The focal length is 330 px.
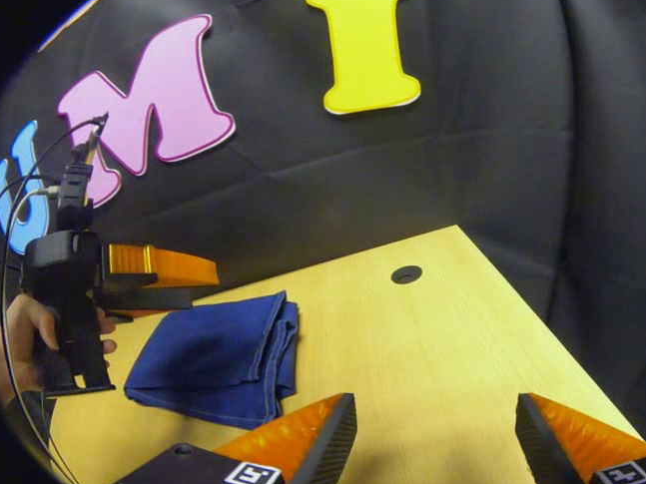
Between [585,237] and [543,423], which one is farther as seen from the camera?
[585,237]

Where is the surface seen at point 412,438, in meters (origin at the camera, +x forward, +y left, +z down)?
(0.254, -0.074, 0.222)

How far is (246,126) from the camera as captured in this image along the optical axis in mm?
519

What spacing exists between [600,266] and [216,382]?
717 millimetres

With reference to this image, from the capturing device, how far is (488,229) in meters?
0.606

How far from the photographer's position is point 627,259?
381 millimetres

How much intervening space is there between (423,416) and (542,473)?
0.782 ft

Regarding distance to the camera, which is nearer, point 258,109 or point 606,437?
point 606,437

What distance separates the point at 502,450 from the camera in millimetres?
199

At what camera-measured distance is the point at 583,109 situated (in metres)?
0.393

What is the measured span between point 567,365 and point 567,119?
1.709ft

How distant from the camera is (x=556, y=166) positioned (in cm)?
49.4

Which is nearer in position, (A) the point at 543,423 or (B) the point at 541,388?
(A) the point at 543,423

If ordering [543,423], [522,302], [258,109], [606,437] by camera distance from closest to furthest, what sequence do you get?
[606,437] < [543,423] < [522,302] < [258,109]

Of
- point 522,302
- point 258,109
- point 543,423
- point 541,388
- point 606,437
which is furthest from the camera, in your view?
point 258,109

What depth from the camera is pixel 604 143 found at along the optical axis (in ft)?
1.217

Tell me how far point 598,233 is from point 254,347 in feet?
2.137

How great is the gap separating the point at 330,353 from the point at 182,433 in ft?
0.885

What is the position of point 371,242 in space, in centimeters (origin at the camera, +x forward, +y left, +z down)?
(65.1, -10.0, 0.2)

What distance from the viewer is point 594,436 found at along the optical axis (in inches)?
2.40

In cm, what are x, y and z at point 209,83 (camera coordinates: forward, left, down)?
(47.6, 22.5, -30.9)

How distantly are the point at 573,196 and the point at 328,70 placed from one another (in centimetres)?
54.5

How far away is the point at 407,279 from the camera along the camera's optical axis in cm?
51.8
